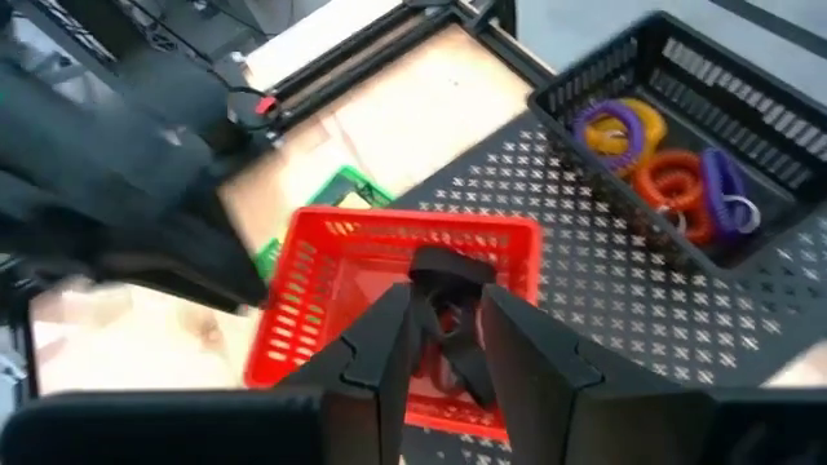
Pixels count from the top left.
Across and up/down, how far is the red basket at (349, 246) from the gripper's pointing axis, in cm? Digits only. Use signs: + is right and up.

[-5.3, -5.5]

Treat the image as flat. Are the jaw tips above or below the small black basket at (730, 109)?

below

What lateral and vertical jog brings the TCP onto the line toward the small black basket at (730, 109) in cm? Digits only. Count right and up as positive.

[19.3, 3.5]

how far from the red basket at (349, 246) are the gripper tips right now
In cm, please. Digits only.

18.5

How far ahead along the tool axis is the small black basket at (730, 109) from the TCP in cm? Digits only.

18.1

